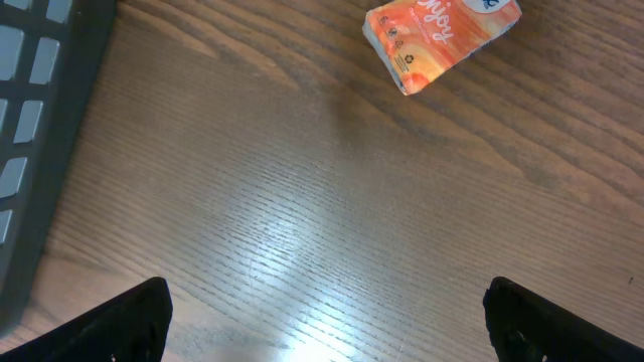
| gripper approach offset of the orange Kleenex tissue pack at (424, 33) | 125 mm |
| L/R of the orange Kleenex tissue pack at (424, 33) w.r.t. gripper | Right |
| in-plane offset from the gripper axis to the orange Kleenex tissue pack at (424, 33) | 55 mm right; 66 mm up |
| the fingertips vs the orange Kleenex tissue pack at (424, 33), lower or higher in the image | Lower |
